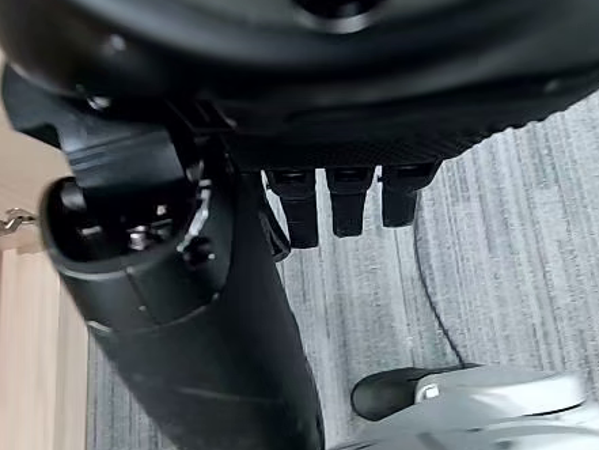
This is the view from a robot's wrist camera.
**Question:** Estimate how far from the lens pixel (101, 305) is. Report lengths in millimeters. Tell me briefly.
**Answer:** 60 mm from the camera.

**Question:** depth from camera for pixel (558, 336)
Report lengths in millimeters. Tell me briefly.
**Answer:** Around 516 mm.

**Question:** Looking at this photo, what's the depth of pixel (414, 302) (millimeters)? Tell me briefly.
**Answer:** Roughly 569 mm.

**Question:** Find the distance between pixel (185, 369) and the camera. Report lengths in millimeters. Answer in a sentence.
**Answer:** The depth is 67 mm.

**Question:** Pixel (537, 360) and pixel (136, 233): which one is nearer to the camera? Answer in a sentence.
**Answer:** Pixel (136, 233) is closest.

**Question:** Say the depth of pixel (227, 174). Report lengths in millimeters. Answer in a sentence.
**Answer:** Its depth is about 67 mm.

